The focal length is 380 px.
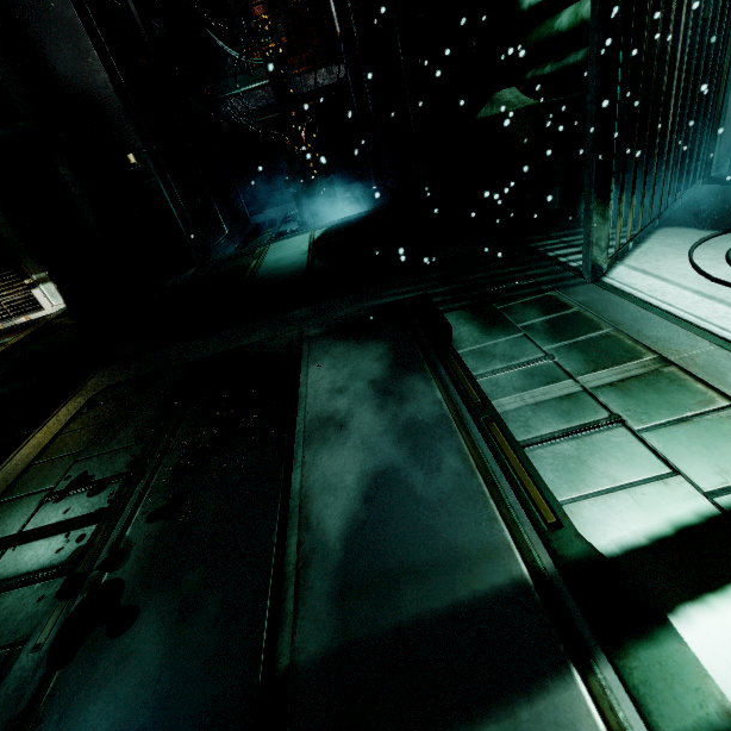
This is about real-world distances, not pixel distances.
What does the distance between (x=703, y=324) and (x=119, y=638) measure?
2.37 m

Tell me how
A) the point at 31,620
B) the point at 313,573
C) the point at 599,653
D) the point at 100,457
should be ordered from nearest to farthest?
the point at 599,653 < the point at 313,573 < the point at 31,620 < the point at 100,457

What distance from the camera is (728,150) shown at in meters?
2.91

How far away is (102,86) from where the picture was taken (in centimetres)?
500

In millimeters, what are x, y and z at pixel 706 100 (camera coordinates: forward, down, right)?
(2721, -1860, 2399)

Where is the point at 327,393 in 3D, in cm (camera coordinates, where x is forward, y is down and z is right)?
(188, 14, -19)

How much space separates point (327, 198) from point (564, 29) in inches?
160

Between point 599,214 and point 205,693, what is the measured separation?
2.47 metres

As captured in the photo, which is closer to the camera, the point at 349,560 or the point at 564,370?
the point at 349,560

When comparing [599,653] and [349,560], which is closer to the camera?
[599,653]

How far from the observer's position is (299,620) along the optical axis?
0.99 meters

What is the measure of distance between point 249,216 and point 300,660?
986 cm

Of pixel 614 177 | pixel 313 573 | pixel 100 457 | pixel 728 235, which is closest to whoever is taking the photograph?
pixel 313 573

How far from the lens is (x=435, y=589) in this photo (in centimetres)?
97

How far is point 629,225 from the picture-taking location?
7.19 feet

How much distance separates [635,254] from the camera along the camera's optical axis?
231 cm

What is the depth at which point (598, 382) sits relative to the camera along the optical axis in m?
1.47

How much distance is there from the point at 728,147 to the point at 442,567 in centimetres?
381

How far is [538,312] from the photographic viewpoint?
2.03 metres

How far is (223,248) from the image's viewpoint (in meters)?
6.95

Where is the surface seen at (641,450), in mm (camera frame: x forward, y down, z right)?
(1170, 262, 845)

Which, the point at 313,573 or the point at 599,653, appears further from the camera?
the point at 313,573

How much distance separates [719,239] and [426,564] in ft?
8.21
